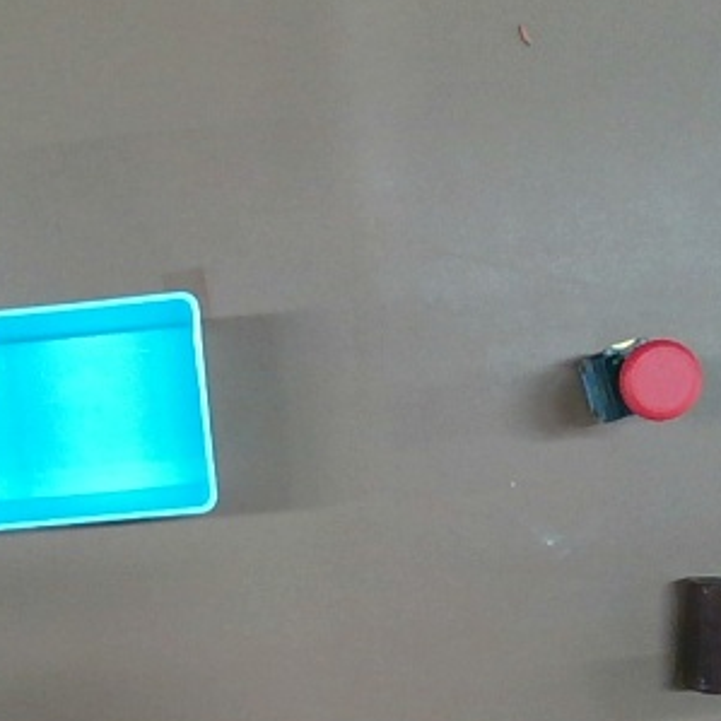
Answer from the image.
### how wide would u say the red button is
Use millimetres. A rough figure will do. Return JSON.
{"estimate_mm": 39}

